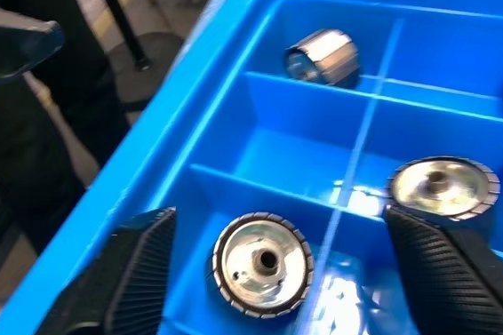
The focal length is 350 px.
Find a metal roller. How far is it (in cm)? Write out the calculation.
Position in the image: (323, 58)
Edge pixels: (288, 49), (358, 62)
Apparent span = √((358 − 288)² + (62 − 49)²) = 71 px
True span ≈ 3.2 cm
Depth = focal length × true span ÷ apparent span = 350 × 3.2 ÷ 71 = 15.8 cm
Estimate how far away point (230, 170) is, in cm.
16.5
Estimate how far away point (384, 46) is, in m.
0.165
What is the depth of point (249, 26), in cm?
15.7
